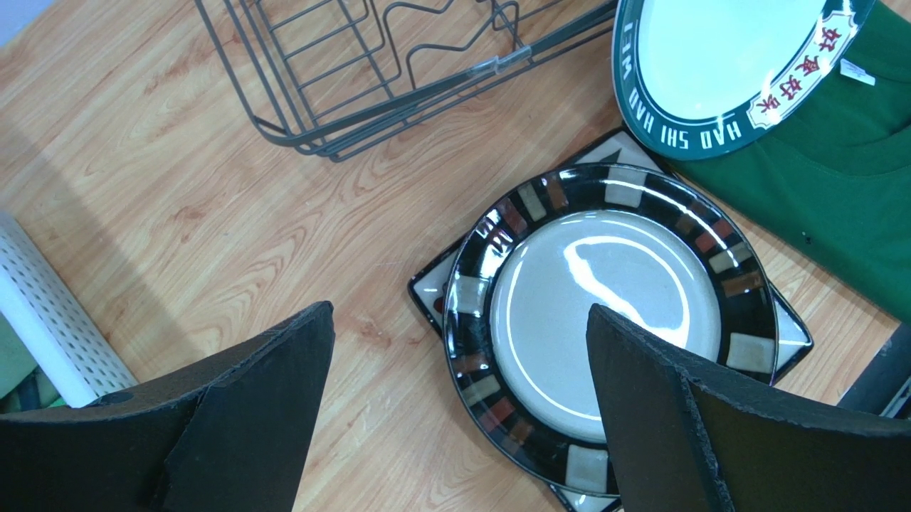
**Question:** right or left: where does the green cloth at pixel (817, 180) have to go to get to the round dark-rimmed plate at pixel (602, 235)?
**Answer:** left

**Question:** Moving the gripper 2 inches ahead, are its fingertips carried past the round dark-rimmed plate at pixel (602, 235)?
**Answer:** No.

